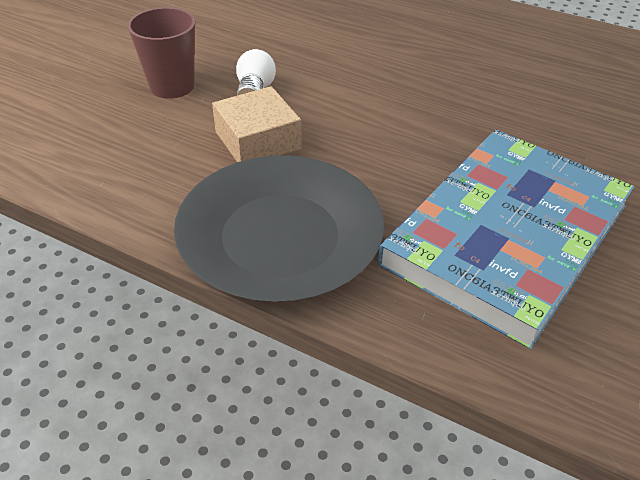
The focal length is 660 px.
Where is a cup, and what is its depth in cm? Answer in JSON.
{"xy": [168, 53], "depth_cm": 68.0}
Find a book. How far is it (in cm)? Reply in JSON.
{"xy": [507, 234], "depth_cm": 55.0}
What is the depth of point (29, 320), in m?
1.43
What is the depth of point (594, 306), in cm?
52.8
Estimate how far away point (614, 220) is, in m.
0.60
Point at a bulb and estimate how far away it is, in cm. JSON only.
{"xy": [254, 71], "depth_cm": 70.2}
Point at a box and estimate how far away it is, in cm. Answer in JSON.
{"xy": [257, 125], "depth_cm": 63.2}
